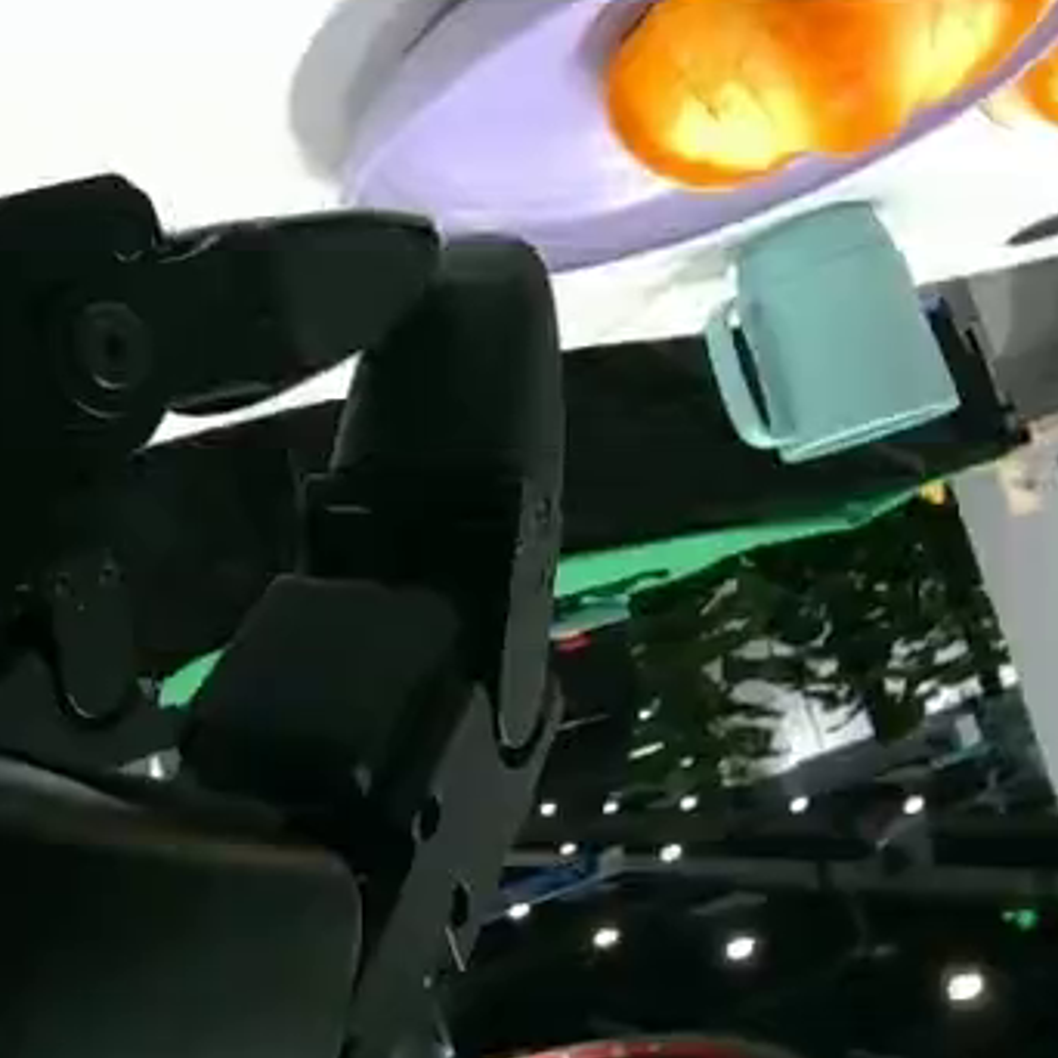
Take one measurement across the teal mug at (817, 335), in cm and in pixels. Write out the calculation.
True size ≈ 8.7 cm
Edge pixels: (716, 374), (916, 299)
Size in the image = √((916 - 716)² + (374 - 299)²) = 214 px
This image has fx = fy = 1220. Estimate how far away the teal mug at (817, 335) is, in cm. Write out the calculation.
Depth = focal length · true size / size in the image = 1220 · 8.7 / 214 = 49.6 cm
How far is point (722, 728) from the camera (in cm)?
422.1
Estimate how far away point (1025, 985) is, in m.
3.94
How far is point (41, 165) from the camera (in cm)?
27.8
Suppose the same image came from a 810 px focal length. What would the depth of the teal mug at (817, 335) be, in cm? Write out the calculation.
Depth = focal length · true size / size in the image = 810 · 8.7 / 214 = 32.9 cm
